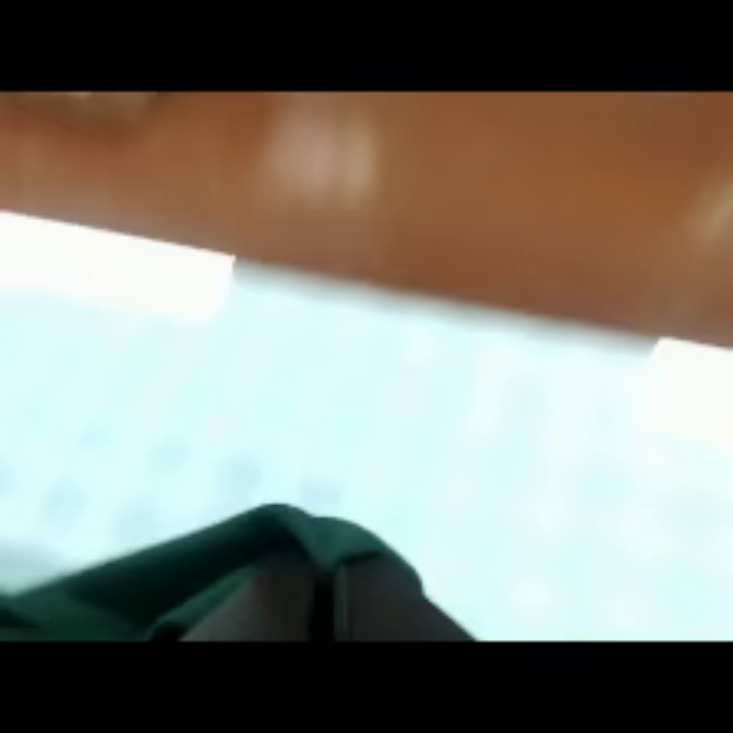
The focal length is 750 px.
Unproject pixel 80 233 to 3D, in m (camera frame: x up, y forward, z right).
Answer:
(0.208, 0.894, -0.283)

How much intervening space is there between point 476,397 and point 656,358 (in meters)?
0.178

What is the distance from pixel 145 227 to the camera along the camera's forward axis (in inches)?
35.67

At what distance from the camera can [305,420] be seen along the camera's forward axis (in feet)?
2.393

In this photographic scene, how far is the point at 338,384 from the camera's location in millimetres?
749

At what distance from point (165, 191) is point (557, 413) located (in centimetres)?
54.8

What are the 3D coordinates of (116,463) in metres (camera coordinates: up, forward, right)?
(-0.054, 0.734, -0.197)

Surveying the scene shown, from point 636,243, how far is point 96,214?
0.631 meters

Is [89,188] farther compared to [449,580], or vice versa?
[89,188]

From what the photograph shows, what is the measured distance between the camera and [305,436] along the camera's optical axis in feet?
2.361

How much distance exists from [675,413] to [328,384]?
32.4 centimetres

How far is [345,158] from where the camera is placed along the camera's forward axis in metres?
0.928

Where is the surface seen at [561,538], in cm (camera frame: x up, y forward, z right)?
(-11.0, 63.6, 20.6)

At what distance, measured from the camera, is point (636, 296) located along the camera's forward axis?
2.564 feet

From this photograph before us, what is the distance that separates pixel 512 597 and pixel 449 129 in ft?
1.943

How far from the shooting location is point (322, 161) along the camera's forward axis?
0.929m

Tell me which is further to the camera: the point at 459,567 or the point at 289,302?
the point at 289,302

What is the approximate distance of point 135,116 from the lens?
3.303 feet

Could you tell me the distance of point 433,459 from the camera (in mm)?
691

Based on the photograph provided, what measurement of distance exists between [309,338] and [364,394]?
0.093 metres
